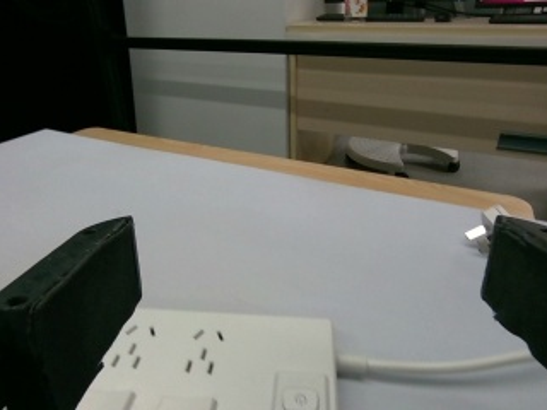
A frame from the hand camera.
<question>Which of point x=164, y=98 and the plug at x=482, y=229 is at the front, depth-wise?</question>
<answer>plug at x=482, y=229</answer>
